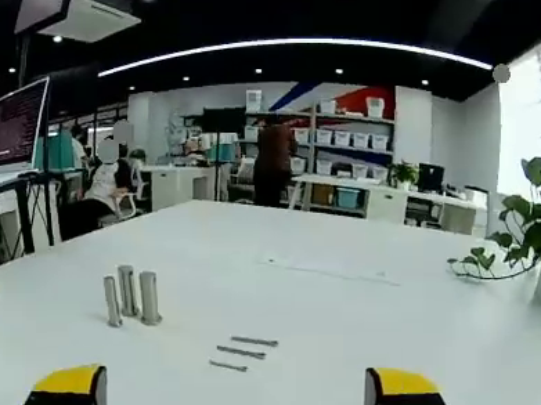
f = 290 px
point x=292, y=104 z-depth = 489 cm
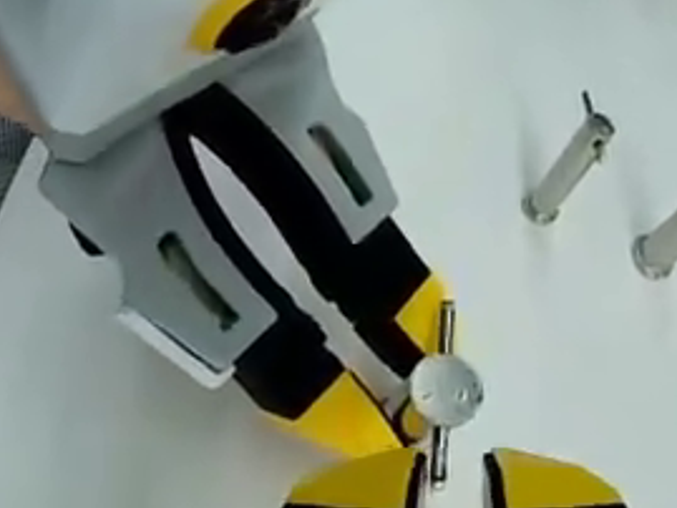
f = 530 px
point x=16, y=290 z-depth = 19 cm
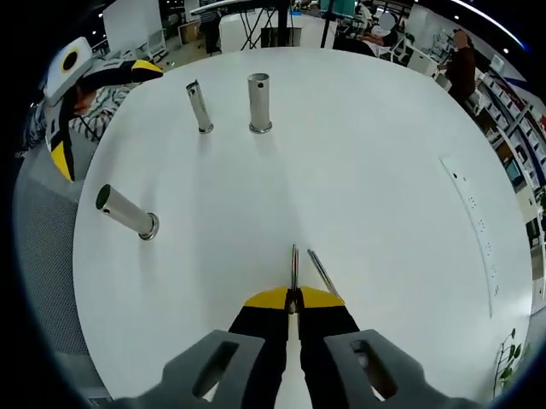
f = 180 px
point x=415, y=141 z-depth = 21 cm
